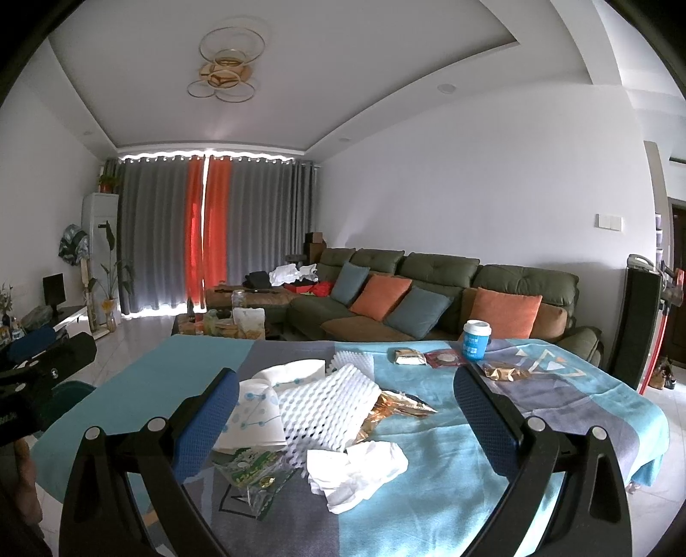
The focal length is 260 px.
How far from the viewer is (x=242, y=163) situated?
339.8 cm

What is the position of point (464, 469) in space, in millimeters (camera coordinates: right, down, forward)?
(123, 180, 212)

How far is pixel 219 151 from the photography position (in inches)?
122.61

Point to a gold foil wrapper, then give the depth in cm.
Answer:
[395,407], 29.4 cm

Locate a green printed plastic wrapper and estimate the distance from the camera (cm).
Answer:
(253, 467), 18.2 cm

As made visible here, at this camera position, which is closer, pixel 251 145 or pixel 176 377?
pixel 176 377

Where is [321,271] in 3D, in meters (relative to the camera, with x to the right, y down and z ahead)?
(-0.297, -0.310, 3.192)

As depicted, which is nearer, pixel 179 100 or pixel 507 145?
pixel 507 145

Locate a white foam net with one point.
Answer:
(339, 403)

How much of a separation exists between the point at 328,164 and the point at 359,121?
1317 millimetres

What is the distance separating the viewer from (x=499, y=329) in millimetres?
1191

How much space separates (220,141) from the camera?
2.905m

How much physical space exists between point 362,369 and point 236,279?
3.717 metres

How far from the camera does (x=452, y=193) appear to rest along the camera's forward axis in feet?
6.457

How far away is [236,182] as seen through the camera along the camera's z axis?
11.236 feet

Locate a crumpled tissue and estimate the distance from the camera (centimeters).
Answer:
(356, 471), 19.7 centimeters

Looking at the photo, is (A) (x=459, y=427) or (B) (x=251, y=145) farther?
(B) (x=251, y=145)

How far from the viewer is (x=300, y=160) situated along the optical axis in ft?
12.500

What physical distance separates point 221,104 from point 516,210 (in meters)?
2.859

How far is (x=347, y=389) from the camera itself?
25.4cm

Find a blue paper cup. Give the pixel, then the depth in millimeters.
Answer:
(476,341), 483 millimeters

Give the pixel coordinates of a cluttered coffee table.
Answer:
(227, 321)

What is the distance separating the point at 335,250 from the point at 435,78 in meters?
2.278
